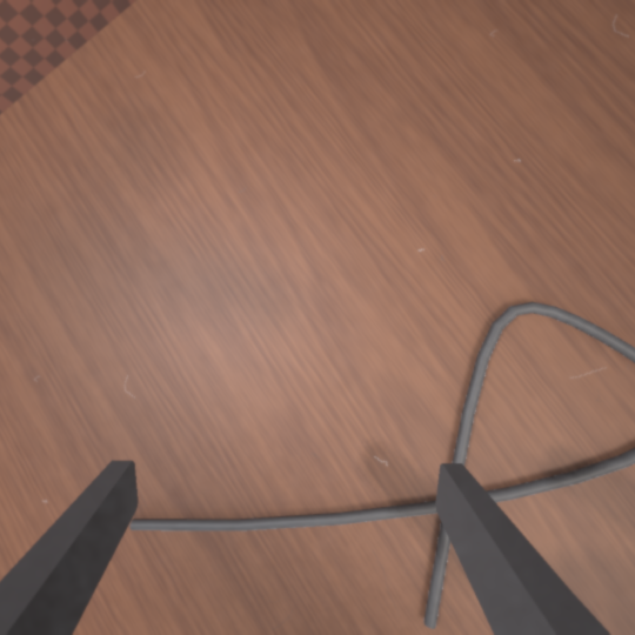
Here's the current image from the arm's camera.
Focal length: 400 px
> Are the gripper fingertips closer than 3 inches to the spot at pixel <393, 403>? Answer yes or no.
No
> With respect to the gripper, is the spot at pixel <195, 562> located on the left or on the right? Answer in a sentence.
Measured against the claw, the spot at pixel <195, 562> lies left.
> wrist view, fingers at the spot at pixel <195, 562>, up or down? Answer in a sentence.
Pointing the TCP at the spot at pixel <195, 562> means moving it in the image down.
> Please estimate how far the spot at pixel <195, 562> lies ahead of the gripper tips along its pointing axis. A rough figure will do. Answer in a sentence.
The fingertips would come level with the spot at pixel <195, 562> after a forward move of 5 inches.
